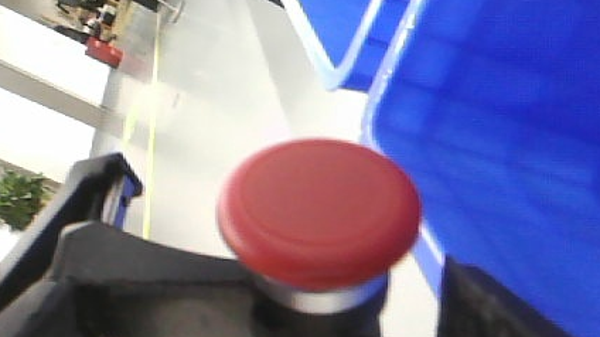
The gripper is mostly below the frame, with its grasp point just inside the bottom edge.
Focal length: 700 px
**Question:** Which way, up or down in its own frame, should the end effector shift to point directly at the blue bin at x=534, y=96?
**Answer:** Down.

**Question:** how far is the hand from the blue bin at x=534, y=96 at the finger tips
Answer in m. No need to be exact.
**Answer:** 0.30 metres.

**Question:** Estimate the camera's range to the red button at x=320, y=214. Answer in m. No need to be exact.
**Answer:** 0.13 metres.

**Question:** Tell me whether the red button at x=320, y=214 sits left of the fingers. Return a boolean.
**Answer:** False

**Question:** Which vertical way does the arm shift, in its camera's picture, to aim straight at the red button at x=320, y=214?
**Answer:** Up.

